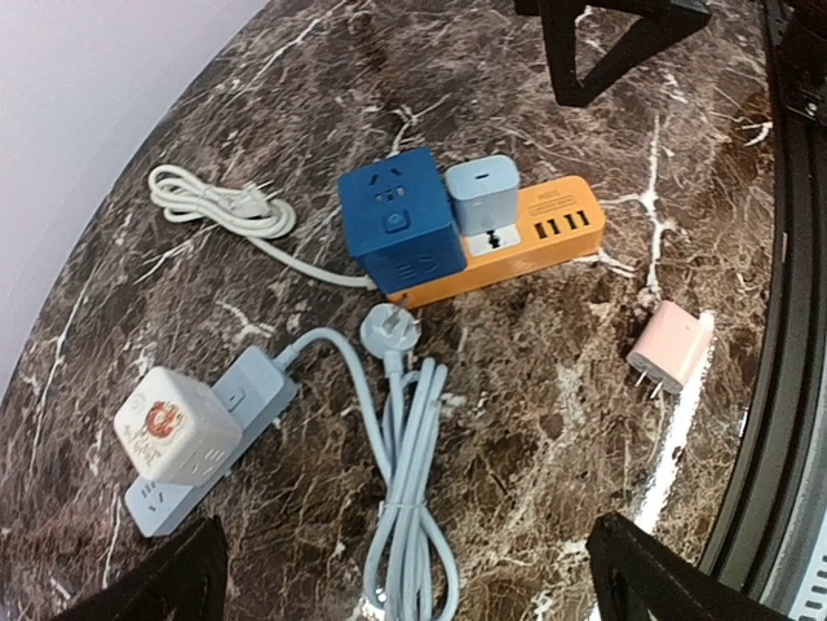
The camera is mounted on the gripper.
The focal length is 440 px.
If the white adapter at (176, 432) tows the pink plug behind it, which way is the pair heading in the image, right or left? -> left
If this photo were mirrored horizontally, would the white adapter appear to the right or left of the orange power strip? -> right
Turn the photo upside down with a half-turn. Is the blue cube socket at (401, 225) then to the left or right of the pink plug? -> right
Which way does the blue cube socket slide in the picture if it's pulled away from the orange power strip, left or right? -> left
